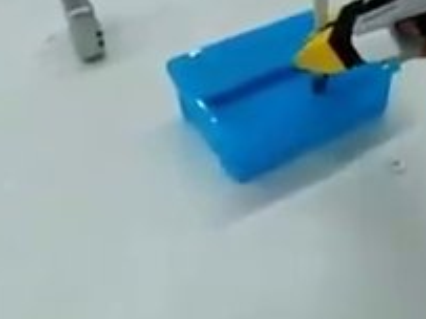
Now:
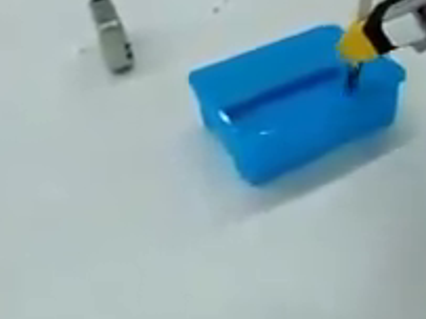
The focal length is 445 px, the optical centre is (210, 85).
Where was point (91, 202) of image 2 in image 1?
[63, 201]
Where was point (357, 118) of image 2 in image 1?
[346, 109]
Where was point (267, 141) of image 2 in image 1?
[251, 134]
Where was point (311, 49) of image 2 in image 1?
[291, 38]
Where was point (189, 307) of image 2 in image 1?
[175, 315]
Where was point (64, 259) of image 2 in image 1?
[36, 263]
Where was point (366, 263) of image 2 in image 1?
[361, 263]
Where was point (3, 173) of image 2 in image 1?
out of view
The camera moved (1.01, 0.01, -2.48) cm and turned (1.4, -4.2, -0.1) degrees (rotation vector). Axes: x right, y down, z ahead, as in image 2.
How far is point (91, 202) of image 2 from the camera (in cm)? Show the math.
Match in image 1: (63, 201)
Lens distortion: too large to triangulate
Depth ≈ 37.4 cm
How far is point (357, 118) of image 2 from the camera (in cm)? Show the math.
Match in image 1: (346, 109)
Lens distortion: too large to triangulate
Depth ≈ 36.4 cm
